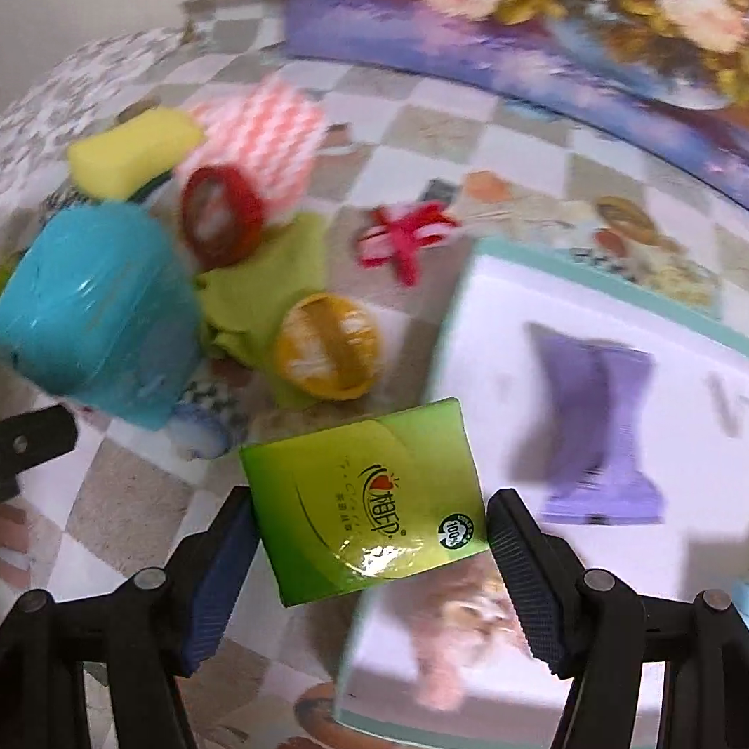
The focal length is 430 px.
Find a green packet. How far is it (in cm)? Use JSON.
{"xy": [363, 504], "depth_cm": 11.0}
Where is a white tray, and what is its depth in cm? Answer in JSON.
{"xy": [738, 431], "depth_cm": 18.9}
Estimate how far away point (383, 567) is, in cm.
10.8
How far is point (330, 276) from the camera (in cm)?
23.3
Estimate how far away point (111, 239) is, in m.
0.14
